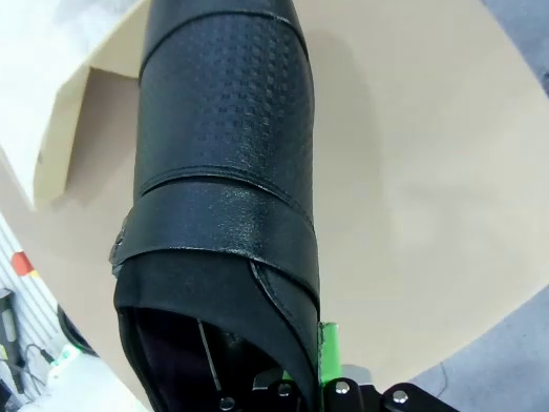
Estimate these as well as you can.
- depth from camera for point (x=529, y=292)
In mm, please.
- Around 325 mm
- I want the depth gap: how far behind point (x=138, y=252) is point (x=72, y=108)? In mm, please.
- Around 177 mm
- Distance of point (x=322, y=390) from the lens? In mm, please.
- Around 99 mm
